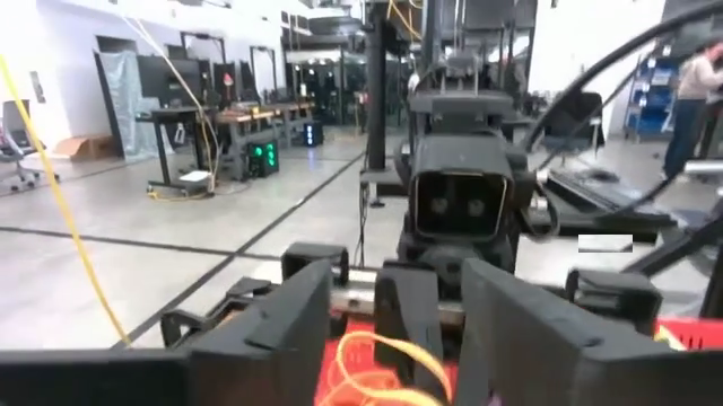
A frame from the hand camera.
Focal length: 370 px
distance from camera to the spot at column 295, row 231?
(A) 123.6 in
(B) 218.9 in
A
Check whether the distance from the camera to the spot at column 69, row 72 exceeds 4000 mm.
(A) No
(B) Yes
B
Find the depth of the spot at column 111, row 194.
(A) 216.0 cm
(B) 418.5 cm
B
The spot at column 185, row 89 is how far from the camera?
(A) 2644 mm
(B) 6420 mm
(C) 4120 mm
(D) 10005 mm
C
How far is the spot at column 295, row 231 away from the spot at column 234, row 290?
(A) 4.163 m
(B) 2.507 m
B
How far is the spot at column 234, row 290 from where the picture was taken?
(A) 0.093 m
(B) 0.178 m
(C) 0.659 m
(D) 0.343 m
C
